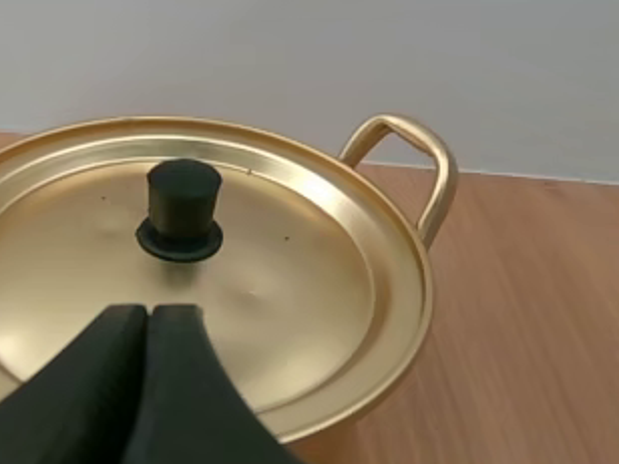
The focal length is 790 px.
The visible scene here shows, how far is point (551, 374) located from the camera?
1.097 ft

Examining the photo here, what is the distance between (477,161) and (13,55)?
267mm

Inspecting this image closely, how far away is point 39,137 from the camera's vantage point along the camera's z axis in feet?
0.889

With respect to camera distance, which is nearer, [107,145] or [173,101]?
[107,145]

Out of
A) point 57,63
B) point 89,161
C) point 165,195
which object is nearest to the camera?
point 165,195

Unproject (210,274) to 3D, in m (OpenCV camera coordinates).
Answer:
(-0.030, 0.012, 0.233)

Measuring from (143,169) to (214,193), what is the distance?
59 millimetres

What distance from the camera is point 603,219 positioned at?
437mm

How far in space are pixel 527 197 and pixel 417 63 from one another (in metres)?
0.098

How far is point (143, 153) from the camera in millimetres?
290

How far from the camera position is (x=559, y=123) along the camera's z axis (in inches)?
17.65

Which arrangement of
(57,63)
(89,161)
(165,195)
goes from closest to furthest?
(165,195)
(89,161)
(57,63)

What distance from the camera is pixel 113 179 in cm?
27.1

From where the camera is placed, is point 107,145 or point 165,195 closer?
point 165,195

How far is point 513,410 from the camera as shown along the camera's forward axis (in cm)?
31.6

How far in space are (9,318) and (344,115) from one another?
268 mm

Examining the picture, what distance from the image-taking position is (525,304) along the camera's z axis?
368 millimetres

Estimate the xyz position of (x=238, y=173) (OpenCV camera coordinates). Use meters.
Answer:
(-0.028, -0.023, 0.301)

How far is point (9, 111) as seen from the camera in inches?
16.55

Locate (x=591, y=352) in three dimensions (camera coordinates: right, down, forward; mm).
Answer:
(119, 50, 350)

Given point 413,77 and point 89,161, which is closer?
point 89,161

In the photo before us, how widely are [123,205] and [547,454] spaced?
17.7cm

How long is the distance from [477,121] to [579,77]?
59mm
